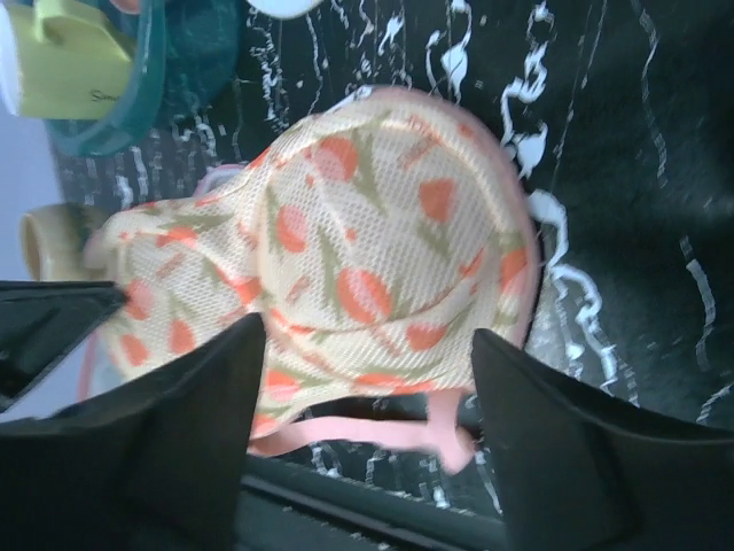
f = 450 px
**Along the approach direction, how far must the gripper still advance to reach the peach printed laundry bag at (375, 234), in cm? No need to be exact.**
7 cm

